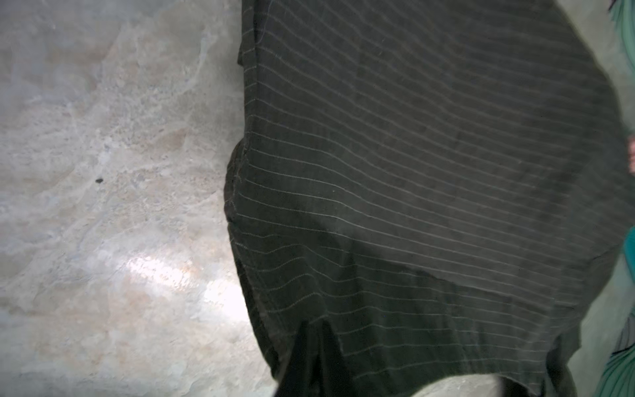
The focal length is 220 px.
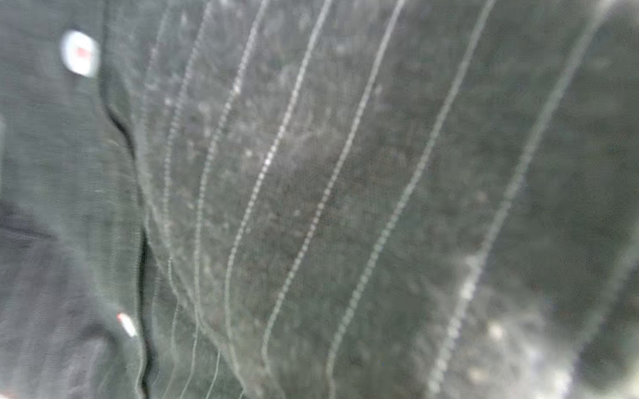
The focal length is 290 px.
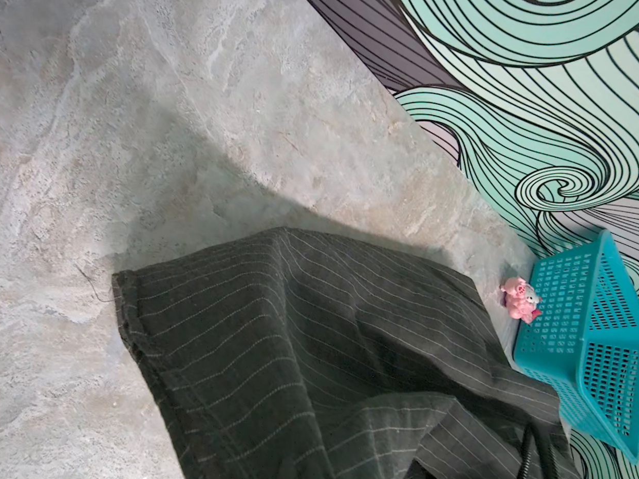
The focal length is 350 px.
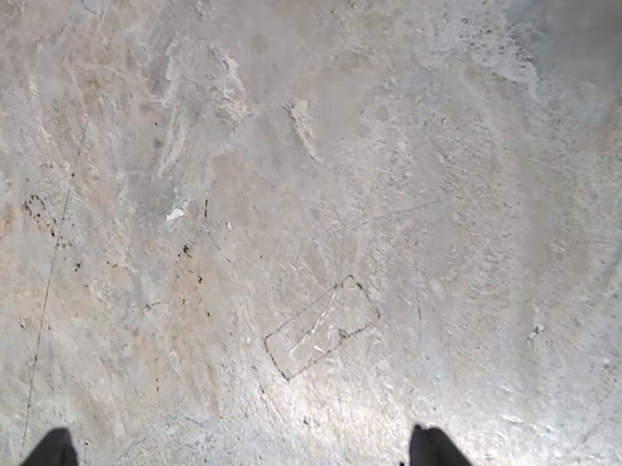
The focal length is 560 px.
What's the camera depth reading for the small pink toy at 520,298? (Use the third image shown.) 567 mm
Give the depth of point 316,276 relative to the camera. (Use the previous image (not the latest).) 293 mm
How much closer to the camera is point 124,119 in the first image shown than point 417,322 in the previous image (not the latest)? 170 mm
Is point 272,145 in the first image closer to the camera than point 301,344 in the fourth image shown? yes
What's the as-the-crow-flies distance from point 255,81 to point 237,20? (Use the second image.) 13 mm
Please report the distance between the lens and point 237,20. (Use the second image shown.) 66 mm
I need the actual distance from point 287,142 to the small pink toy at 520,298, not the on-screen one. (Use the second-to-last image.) 451 mm
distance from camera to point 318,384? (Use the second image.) 68 mm
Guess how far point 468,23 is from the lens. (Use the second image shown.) 52 mm
